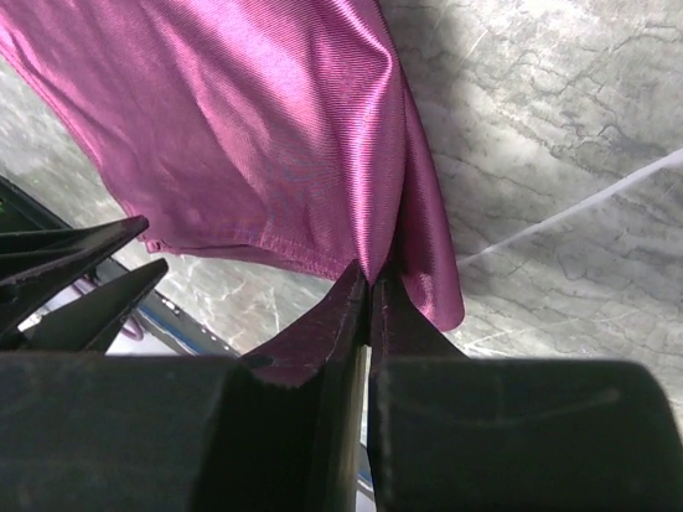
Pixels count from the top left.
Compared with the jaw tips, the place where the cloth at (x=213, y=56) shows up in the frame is higher.
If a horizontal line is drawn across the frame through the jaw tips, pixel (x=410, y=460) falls below it.
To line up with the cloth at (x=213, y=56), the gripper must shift left.
